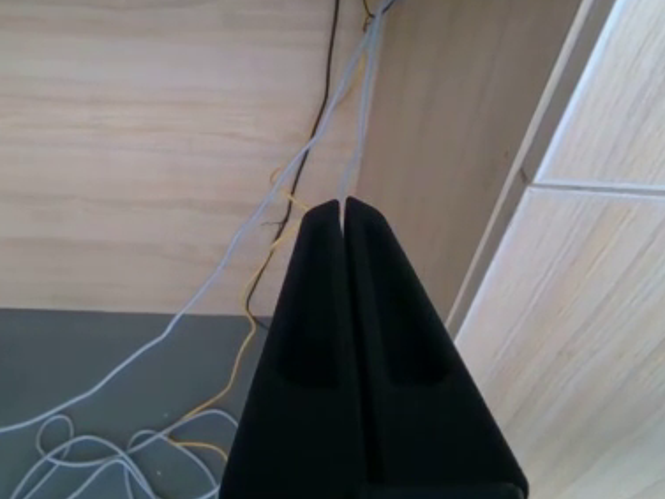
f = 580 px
Question: What's the depth to point (321, 90) in millimetres?
Answer: Roughly 816 millimetres

Question: Depth check: which is nearer the camera, point (249, 85) or point (545, 73)?
Answer: Point (545, 73)

Question: Report the depth value at point (586, 390). (Unit: millimetres)
Answer: Roughly 548 millimetres

Question: Which one's further back, point (549, 475) or point (533, 101)?
Answer: Point (549, 475)

Question: distance camera point (193, 283)
(Unit: millimetres)
Answer: Roughly 1116 millimetres

Question: Point (321, 90) is how far from point (193, 283) in millimetres?
Answer: Roughly 487 millimetres

